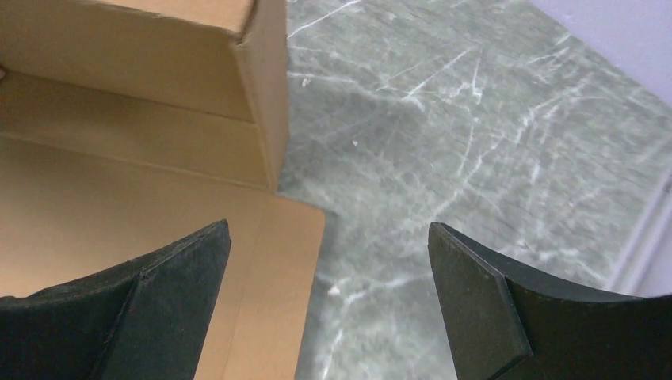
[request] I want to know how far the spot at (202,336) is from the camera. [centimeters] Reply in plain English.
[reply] The depth is 12 centimeters.
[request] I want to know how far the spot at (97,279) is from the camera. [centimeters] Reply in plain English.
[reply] It's about 9 centimeters away.
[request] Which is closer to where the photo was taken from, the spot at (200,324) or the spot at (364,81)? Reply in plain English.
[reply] Should be the spot at (200,324).
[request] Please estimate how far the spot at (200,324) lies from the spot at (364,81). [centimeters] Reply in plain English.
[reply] Looks like 28 centimeters.
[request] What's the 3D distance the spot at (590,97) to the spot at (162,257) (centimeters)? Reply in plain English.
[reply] Just about 44 centimeters.
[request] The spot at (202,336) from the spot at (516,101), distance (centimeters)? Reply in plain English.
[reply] Somewhere around 36 centimeters.
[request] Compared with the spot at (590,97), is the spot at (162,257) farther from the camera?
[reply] no
